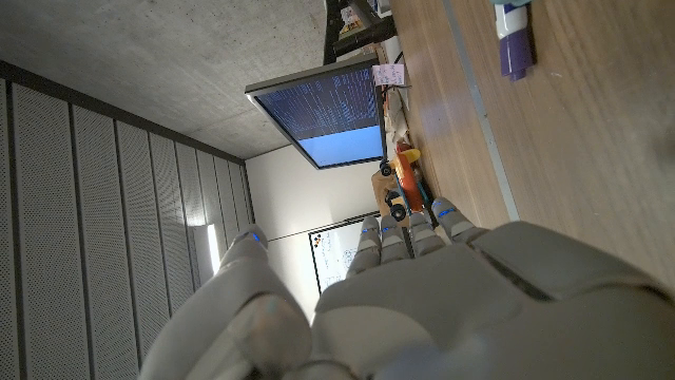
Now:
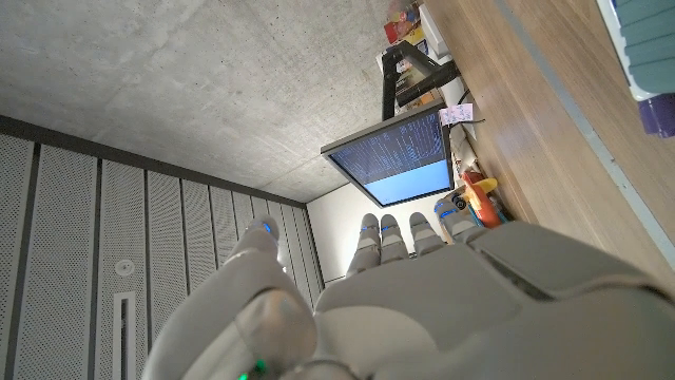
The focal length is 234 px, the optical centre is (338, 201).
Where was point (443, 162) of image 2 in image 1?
[377, 127]
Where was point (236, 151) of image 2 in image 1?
[153, 82]
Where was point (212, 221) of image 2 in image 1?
[119, 163]
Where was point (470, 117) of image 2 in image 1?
[402, 82]
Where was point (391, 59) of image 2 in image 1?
[336, 3]
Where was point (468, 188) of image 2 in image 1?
[395, 156]
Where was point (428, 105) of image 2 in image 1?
[362, 58]
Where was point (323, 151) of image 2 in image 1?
[248, 90]
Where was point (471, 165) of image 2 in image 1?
[403, 136]
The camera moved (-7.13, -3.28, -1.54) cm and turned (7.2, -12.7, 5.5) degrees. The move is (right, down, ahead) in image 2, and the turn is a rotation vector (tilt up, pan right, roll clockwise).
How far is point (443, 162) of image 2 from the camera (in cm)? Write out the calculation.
Same point in image 1: (377, 127)
Lens distortion: small
Corrected for the turn = (377, 127) rotated by (-7.2, 12.7, -5.5) degrees = (425, 149)
Parallax in x = 425 - 443 = -18 px
Pixels from centre = 425 - 338 = 87 px
Depth = (focal length * move right - pixels from centre * move ahead) / parallax = (234 * (-7.13) - 87 * (-1.54)) / (-18) = (-1668.42 - (-133.98)) / (-18) = -1534.44 / (-18) = 85.2 cm
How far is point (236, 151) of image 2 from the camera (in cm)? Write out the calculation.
Same point in image 1: (153, 82)
Lens distortion: small, but non-square pixels can throw off triangulation
Depth by eye ≈ 155.9 cm
